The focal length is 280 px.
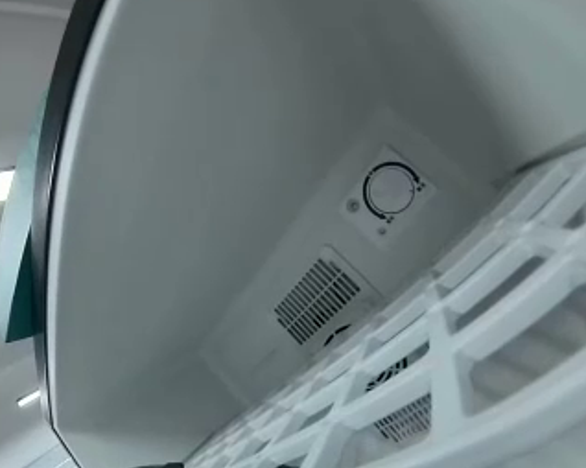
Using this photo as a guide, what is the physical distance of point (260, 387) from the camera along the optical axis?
302mm

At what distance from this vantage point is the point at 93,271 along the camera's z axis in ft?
0.346

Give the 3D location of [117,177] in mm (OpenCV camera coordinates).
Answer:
(-62, -24, 92)

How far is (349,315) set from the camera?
0.827 ft

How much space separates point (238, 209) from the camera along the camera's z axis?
0.175 metres

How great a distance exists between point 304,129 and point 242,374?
0.280m

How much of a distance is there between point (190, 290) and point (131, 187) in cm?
11.3

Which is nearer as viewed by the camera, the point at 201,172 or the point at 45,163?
the point at 45,163

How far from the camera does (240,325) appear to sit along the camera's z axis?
30.2cm

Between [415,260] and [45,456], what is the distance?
4.637m

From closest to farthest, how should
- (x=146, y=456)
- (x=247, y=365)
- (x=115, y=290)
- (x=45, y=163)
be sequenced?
(x=45, y=163) < (x=115, y=290) < (x=146, y=456) < (x=247, y=365)

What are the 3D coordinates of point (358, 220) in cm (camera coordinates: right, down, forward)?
(5.5, -1.2, 24.3)

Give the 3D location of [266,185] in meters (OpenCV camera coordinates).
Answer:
(-0.016, -0.031, 0.183)

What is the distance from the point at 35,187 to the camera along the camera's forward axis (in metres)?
0.083

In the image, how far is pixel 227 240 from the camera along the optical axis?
19.1cm

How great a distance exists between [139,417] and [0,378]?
440.0cm

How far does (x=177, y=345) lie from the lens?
25.1 centimetres

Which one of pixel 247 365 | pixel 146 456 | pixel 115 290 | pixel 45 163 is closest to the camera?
pixel 45 163

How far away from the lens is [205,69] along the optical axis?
0.094m

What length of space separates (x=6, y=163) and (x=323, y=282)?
274.7cm

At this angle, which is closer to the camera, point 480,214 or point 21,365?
point 480,214

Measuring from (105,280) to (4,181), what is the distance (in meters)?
1.829

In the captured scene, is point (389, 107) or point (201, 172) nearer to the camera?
point (201, 172)
